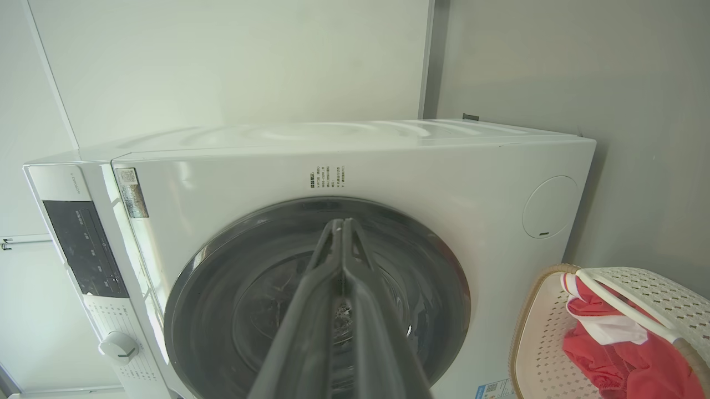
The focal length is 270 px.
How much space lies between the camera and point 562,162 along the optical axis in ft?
1.426

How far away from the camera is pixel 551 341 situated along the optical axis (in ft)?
1.462

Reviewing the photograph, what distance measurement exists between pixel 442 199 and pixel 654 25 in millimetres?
392

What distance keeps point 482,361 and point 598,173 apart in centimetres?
43.1

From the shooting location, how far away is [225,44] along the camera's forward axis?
2.662ft

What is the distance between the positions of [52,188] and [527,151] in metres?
0.720

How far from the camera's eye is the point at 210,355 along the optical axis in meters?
0.442

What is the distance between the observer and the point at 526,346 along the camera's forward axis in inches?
17.70

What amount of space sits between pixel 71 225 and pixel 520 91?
916 mm

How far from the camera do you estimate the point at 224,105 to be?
877mm

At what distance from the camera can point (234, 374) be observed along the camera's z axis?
18.84 inches

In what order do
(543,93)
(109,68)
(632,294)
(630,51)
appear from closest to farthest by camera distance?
(632,294)
(630,51)
(543,93)
(109,68)

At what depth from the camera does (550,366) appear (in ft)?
1.500

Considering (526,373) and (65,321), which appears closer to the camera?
(526,373)

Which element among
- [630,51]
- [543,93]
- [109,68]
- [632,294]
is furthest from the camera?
[109,68]

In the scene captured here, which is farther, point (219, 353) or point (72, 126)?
point (72, 126)

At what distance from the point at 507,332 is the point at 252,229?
1.771 feet

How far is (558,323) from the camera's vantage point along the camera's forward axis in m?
0.435

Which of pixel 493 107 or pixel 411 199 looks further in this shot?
pixel 493 107

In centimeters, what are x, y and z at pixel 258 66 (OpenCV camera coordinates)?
(-30.1, -47.7, 85.1)

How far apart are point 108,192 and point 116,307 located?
0.205 meters

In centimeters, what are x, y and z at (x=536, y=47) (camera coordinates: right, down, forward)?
(39.9, -37.7, 59.0)

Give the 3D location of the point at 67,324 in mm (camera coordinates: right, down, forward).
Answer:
(-1118, 413, 1015)
